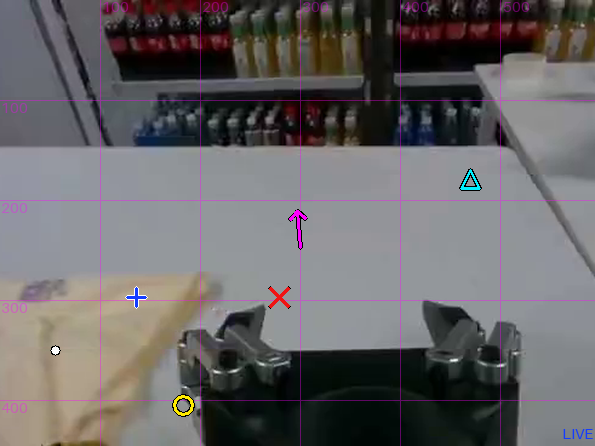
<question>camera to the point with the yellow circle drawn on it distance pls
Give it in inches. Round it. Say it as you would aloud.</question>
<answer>Twelve inches</answer>
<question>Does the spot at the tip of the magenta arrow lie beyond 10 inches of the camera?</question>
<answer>Yes</answer>
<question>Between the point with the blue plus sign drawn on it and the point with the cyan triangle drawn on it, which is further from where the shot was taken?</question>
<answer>The point with the cyan triangle drawn on it</answer>
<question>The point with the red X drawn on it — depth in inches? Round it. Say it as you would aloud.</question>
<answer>Fifteen inches</answer>
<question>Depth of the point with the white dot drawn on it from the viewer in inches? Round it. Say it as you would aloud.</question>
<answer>Fourteen inches</answer>
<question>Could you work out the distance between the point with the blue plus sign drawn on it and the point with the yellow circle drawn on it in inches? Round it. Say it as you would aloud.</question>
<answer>Five inches</answer>
